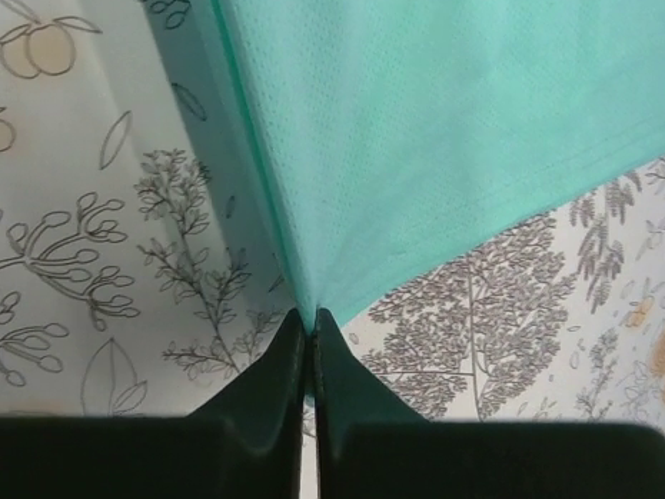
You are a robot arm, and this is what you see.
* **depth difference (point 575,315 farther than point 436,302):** 4.5 cm.
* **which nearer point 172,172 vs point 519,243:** Point 172,172.
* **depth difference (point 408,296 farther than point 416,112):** 3.0 cm.
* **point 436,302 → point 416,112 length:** 6.8 cm.
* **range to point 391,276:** 17.5 cm.
